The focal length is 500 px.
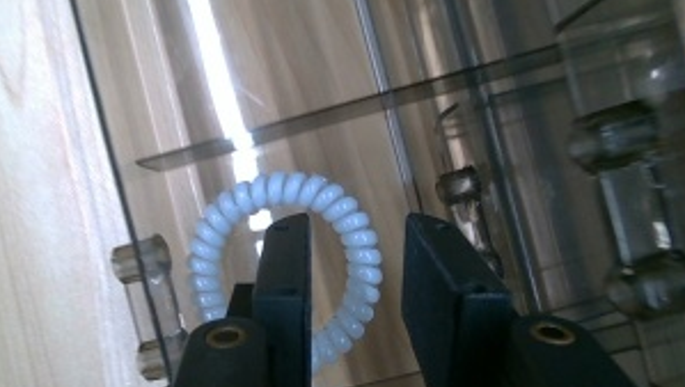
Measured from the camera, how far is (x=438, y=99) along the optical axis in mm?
171

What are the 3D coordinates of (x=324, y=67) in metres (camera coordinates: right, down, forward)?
(-0.006, -0.042, 0.168)

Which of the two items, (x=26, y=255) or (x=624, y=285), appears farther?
(x=26, y=255)

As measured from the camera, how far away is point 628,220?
0.08 metres

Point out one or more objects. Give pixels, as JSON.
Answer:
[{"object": "white spiral ring", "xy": [363, 255]}]

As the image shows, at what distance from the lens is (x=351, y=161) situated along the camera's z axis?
0.547 ft

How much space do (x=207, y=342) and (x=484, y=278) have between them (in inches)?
1.66

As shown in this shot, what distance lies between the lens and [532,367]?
0.06m

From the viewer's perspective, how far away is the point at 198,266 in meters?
0.12

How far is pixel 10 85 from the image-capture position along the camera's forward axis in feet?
0.51

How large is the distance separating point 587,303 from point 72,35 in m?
0.19

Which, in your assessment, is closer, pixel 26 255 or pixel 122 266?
pixel 122 266

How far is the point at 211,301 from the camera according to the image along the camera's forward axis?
117 millimetres

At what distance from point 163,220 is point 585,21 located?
0.13 m

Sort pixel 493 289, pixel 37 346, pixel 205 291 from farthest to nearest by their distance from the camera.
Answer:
pixel 37 346 > pixel 205 291 > pixel 493 289

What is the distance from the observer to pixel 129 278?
0.392 feet

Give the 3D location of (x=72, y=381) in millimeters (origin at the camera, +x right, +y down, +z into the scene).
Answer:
(-86, 60, 150)
